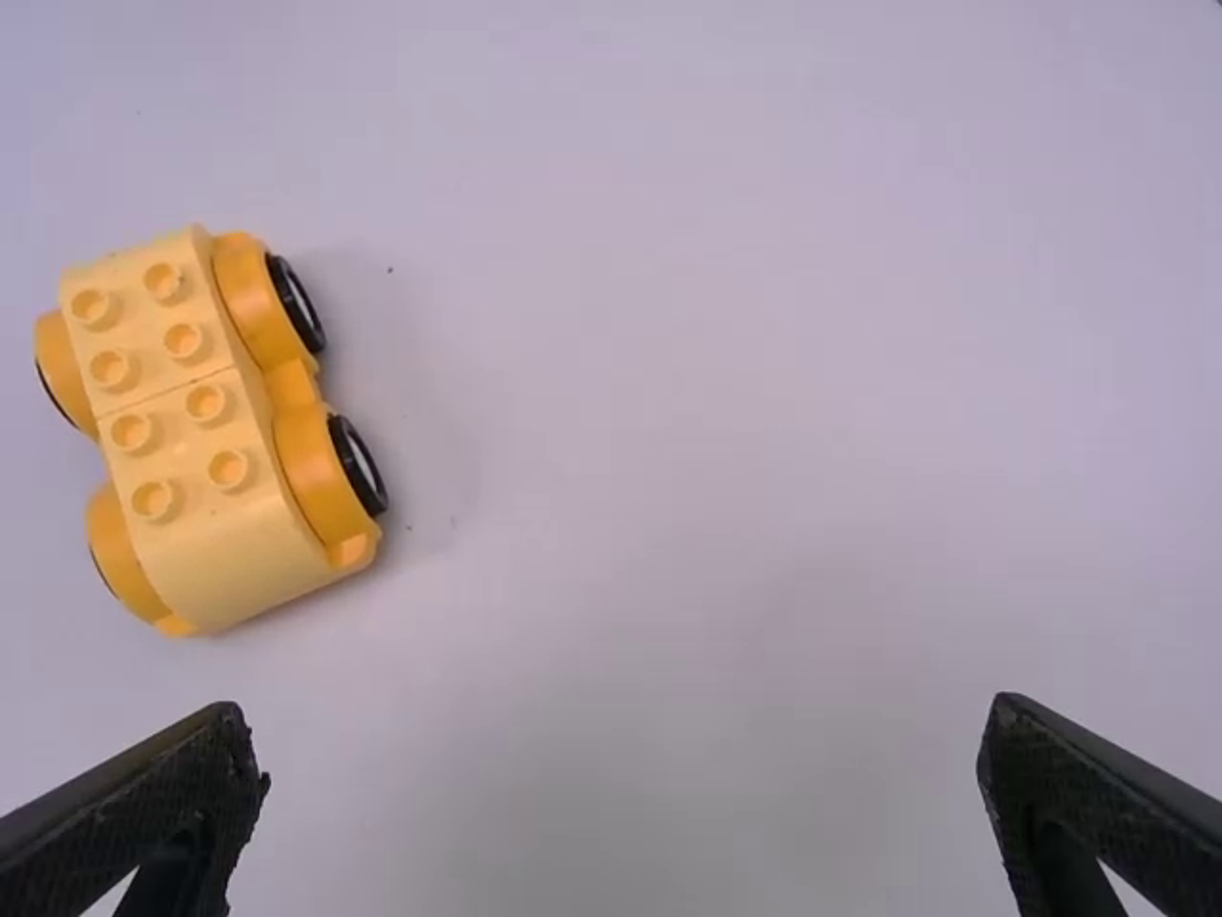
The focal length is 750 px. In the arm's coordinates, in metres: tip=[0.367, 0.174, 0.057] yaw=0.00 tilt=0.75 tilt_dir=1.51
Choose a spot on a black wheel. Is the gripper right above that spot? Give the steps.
Black wheel: pixel (291, 291)
Where the gripper would land: (598, 720)
Error right in the picture ≈ -0.077 m
Error up in the picture ≈ 0.101 m
Picture right, in the arm's axes = (cos(yaw), sin(yaw)) = (cos(0.00), sin(0.00)) = (1.000, 0.000)
Picture up, in the arm's axes = (-sin(yaw), cos(yaw)) = (0.000, 1.000)
Move = error right × picture right + error up × picture up = -0.077 × (1.000, 0.000) + 0.101 × (0.000, 1.000) = (-0.077, 0.101) m
Goal = tip + move = (0.367, 0.174) + (-0.077, 0.101) = (0.290, 0.275) m
Length of the move = √((-0.077)² + 0.101²) = 0.127 m
Lined up (within 0.02 m)? 0.127 ≥ 0.02, so no
